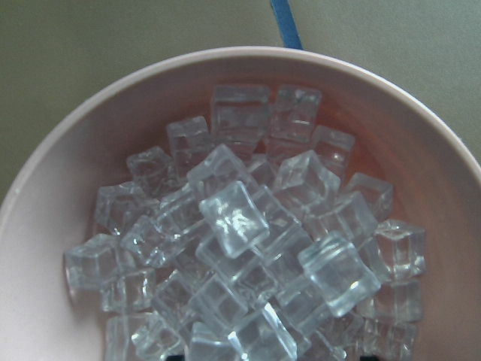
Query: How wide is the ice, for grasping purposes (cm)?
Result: 2.3
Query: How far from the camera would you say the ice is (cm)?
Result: 15.7
